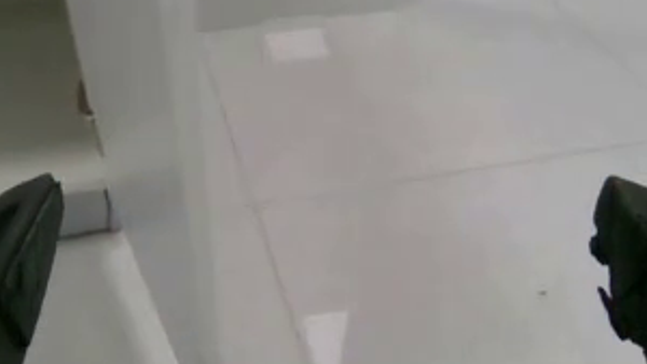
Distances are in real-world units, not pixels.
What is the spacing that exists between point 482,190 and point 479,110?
0.665ft

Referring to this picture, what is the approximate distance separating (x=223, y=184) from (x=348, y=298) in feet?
0.904

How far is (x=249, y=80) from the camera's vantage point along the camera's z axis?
1.261 metres

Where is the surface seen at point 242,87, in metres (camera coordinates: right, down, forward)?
(-0.140, -0.163, 1.244)

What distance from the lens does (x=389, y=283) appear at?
3.069ft

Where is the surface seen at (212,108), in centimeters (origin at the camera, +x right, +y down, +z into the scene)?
(-18.3, -11.9, 117.3)

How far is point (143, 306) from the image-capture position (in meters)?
0.882

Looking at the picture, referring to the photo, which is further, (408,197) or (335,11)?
(335,11)

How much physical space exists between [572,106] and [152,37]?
100.8 cm

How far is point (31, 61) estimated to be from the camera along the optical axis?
3.431 feet

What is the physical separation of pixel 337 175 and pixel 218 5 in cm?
50.2

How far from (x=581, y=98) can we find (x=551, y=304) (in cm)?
48.9

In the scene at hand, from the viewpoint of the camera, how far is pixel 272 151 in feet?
3.676

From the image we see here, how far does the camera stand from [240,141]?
44.70 inches

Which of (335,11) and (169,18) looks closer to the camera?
(169,18)

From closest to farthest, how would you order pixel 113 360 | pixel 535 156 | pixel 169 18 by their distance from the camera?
1. pixel 169 18
2. pixel 113 360
3. pixel 535 156

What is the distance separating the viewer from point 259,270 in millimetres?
942

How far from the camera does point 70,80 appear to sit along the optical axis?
1.008 metres

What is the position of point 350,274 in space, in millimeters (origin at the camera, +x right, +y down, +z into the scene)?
(37, 126, 942)

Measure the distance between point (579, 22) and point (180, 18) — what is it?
4.179ft

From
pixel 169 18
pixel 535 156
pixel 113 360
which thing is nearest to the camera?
pixel 169 18

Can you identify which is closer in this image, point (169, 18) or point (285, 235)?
point (169, 18)

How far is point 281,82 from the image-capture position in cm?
126.0
